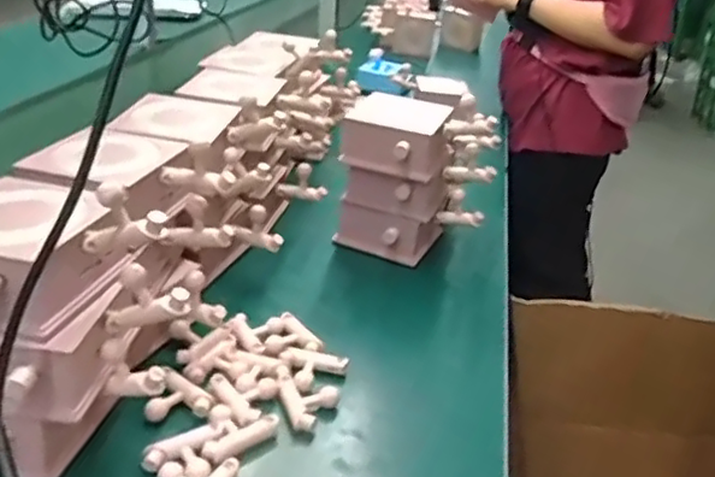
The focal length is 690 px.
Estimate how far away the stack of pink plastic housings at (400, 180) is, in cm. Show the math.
Opposite edges: (399, 96), (389, 261)
True size ≈ 19.6 cm
Size in the image = sqrt((399 - 389)^2 + (261 - 96)^2) = 165 px
Distance from the camera = focal length * true size / size in the image = 690 * 19.6 / 165 = 82.0 cm
